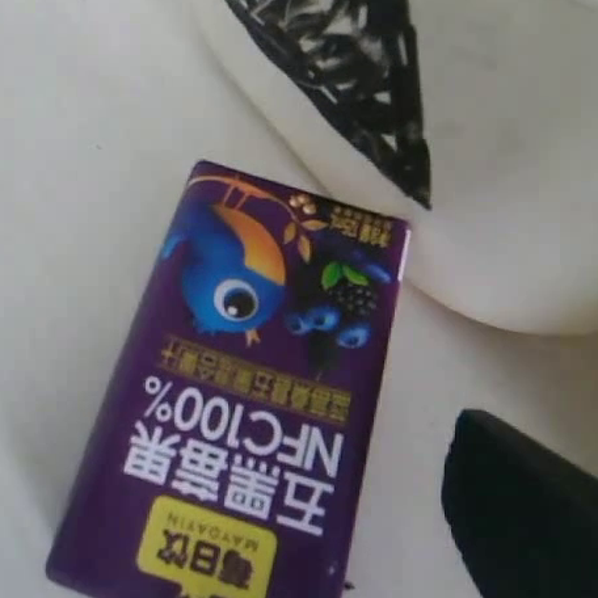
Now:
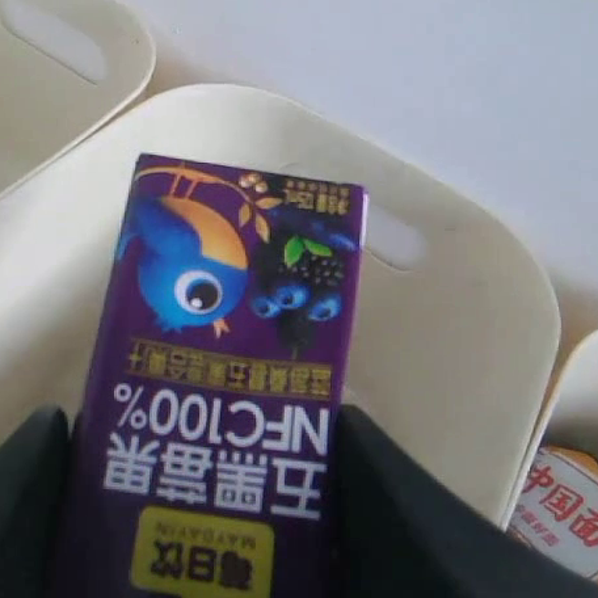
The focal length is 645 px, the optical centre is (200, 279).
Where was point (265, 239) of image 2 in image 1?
moved
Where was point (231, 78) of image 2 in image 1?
out of view
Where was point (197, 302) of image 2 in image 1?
moved
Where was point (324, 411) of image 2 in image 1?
moved
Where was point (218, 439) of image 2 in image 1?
moved
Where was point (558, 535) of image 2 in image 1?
out of view
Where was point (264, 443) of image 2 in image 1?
moved
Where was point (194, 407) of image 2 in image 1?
moved
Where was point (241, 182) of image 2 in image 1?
moved
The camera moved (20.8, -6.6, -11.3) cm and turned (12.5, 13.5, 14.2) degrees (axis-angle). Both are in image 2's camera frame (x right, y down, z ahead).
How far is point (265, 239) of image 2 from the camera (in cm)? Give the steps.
In image 1: it moved, so can't triangulate
Depth by eye ≈ 10.9 cm
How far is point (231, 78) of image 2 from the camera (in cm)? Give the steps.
In image 1: out of view, so can't triangulate
Depth by eye ≈ 30.0 cm
